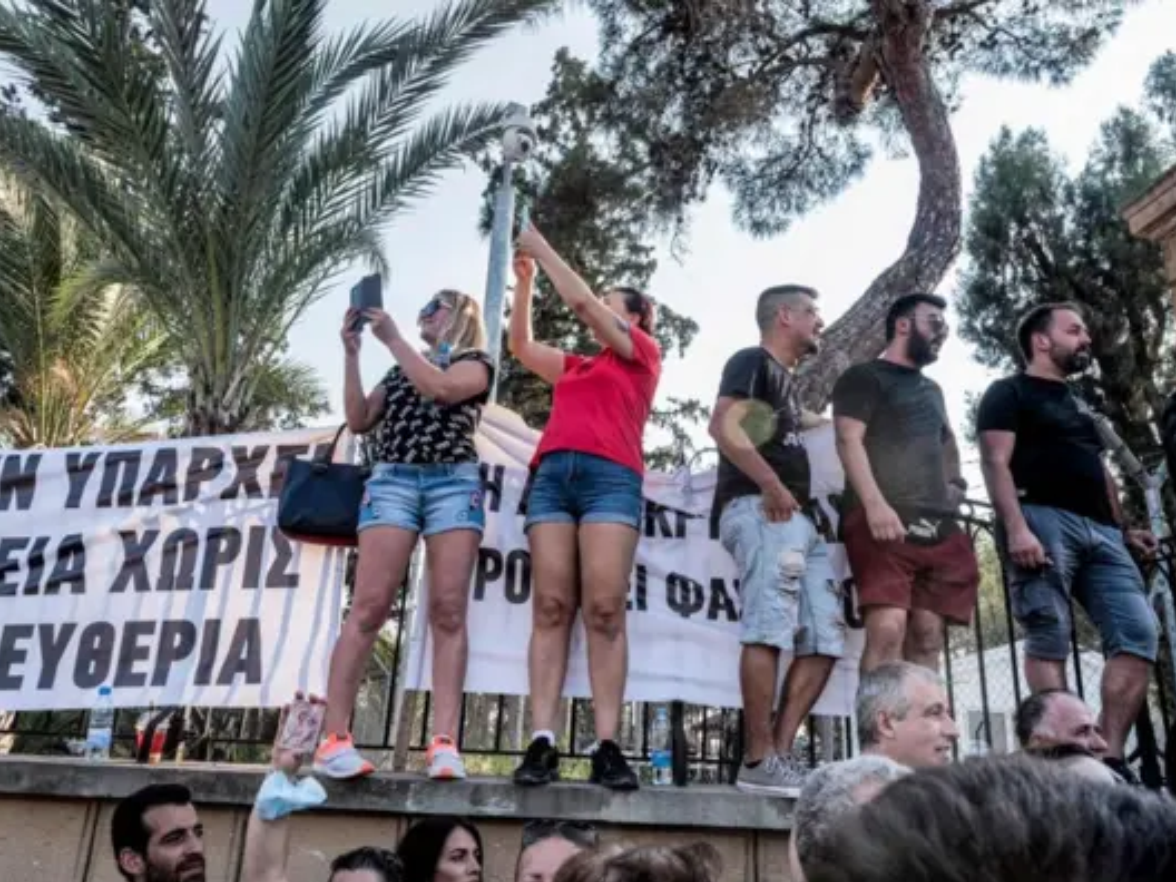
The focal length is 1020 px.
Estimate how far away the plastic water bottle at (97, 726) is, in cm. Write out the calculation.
Opposite edges: (105, 684), (96, 759)
Physical size ≈ 29.9 cm
Size in pixels = sqrt((105 - 96)^2 + (759 - 684)^2) = 76 px
Distance from the camera = focal length * physical size / size in pixels = 1020 * 29.9 / 76 = 401.3 cm
